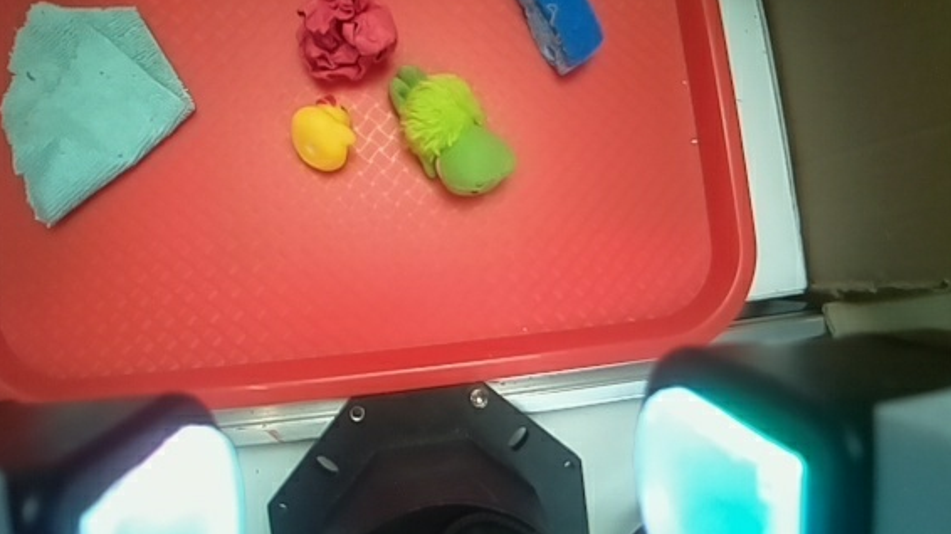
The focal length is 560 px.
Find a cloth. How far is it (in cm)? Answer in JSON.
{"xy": [86, 103], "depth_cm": 25.5}
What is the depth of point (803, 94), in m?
0.287
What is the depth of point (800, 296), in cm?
30.0
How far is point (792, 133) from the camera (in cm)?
30.0
